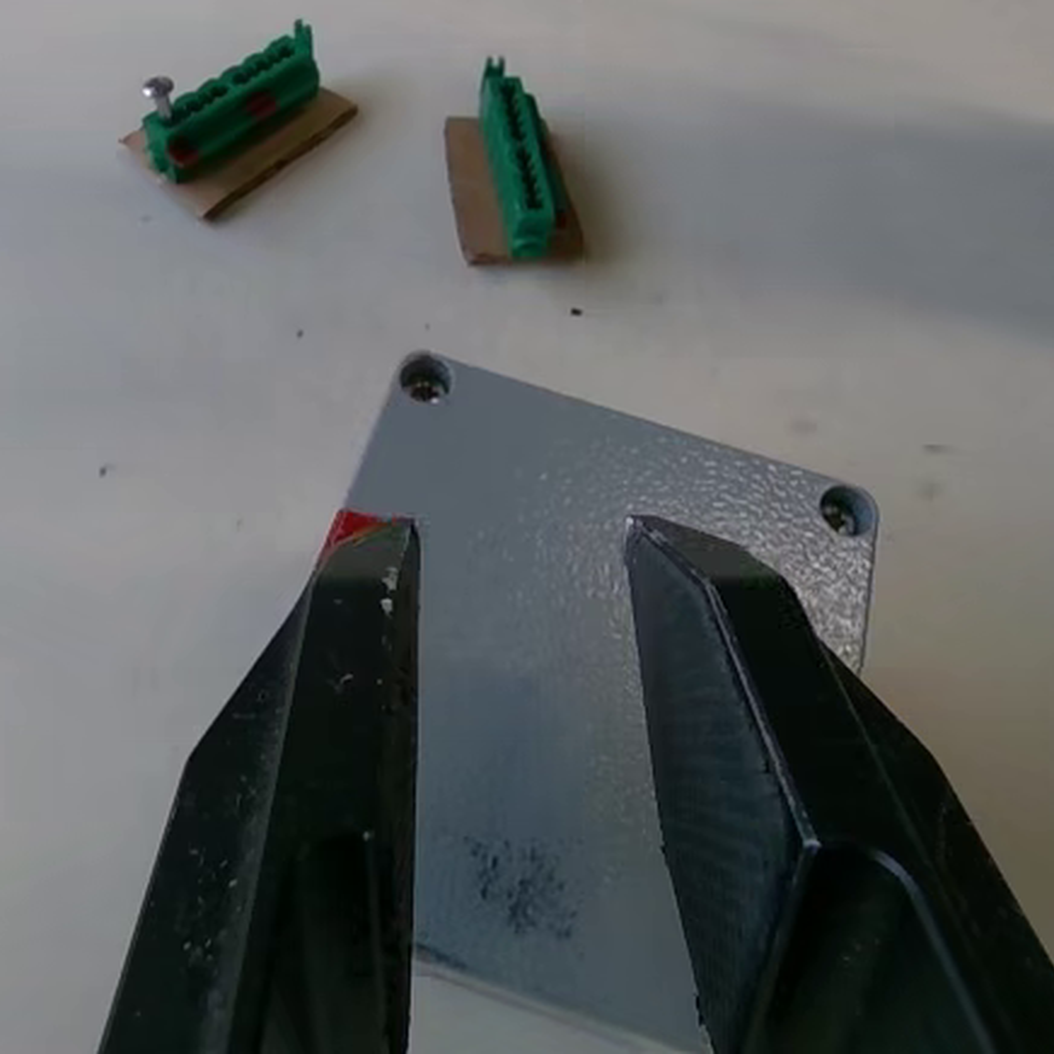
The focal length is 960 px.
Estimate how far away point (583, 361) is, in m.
0.203
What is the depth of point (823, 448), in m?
0.198
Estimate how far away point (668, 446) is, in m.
0.132
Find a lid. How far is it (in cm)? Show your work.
Pixel: (528, 475)
Endpoints: (472, 972), (654, 424)
Size in the image = sqrt((654 - 472)**2 + (972 - 424)**2) = 577 px
Real size ~ 7.3 cm
Depth = focal length * real size / size in the image = 960 * 7.3 / 577 = 12.1 cm
